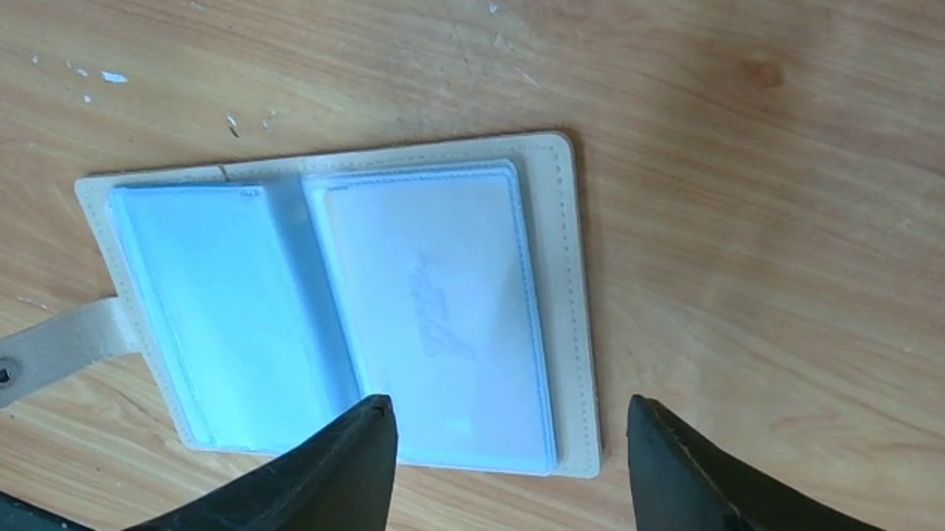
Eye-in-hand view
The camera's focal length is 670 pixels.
**Question:** Give the distance from the end effector fingertips to the card holder @ <336, 277>. Answer in mm.
**Answer:** 73 mm

